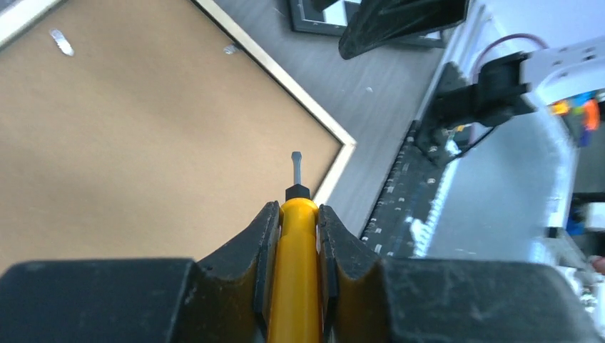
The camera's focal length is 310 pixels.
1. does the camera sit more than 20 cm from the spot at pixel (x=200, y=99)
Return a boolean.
True
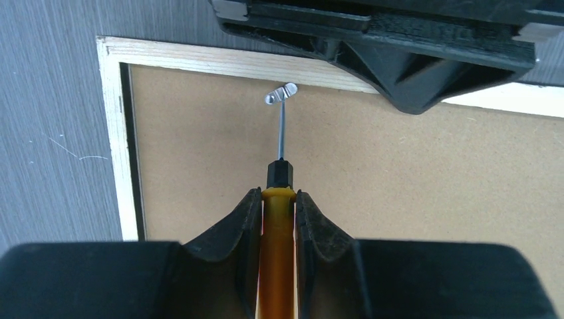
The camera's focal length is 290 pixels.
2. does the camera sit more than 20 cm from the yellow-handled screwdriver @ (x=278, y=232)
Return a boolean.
False
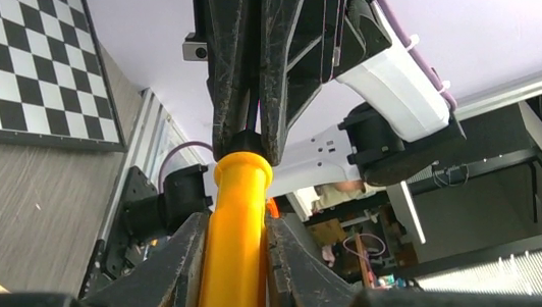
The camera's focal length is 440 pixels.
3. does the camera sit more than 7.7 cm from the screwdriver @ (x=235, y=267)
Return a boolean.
True
